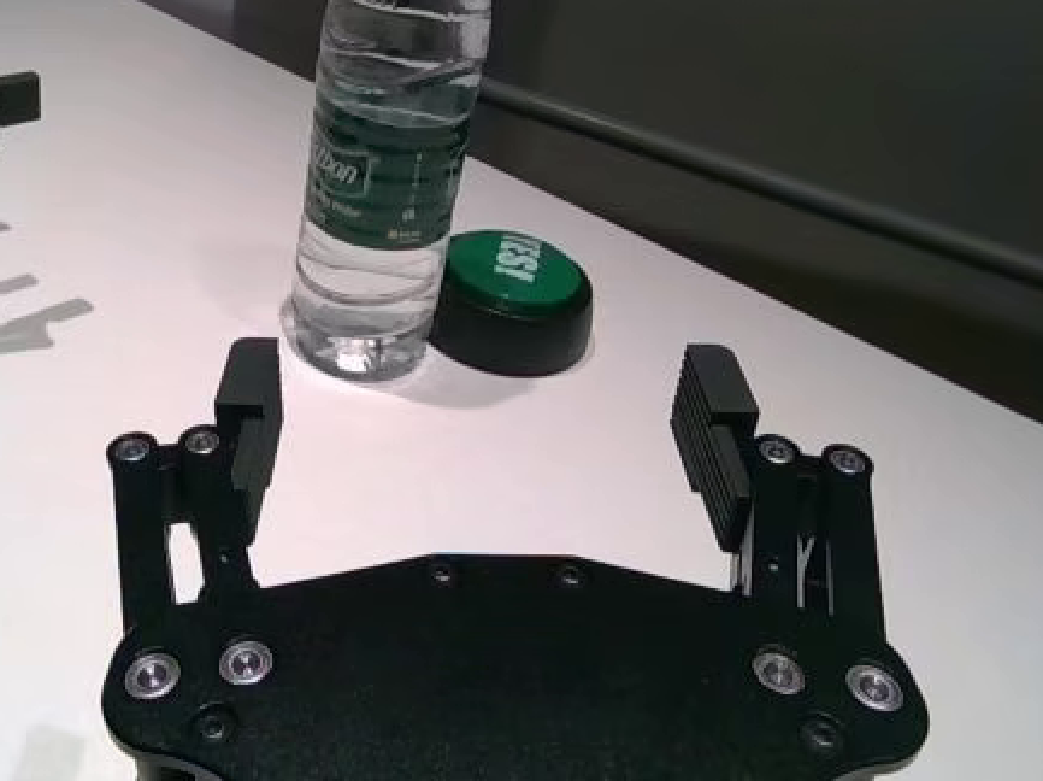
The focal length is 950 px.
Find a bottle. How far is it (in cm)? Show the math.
Position in the image: (408, 6)
Endpoints: (318, 72), (474, 103)
Size in the image = sqrt((474 - 318)^2 + (103 - 72)^2) = 159 px
Physical size ≈ 5.9 cm
Distance = focal length * physical size / size in the image = 950 * 5.9 / 159 = 35.3 cm
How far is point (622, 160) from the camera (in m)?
1.071
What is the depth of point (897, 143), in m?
0.916
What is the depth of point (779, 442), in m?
0.148
